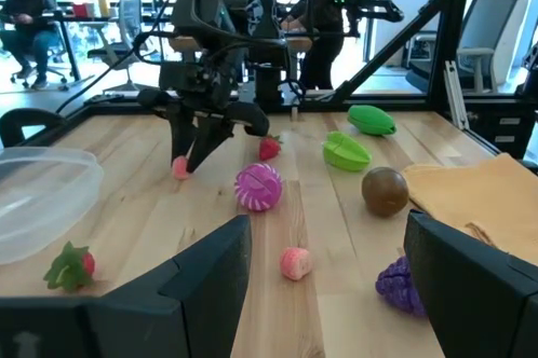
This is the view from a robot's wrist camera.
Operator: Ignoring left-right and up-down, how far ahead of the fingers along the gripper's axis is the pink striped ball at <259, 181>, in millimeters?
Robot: 267
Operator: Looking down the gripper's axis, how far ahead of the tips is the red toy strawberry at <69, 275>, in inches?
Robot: 5.6
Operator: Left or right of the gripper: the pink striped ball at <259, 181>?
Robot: left
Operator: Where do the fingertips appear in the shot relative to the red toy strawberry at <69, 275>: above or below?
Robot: Above.
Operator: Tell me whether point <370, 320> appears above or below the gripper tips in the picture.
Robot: Below.
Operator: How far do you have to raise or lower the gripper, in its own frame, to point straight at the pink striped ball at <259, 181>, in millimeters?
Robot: down by 93
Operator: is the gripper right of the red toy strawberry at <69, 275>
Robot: Yes.
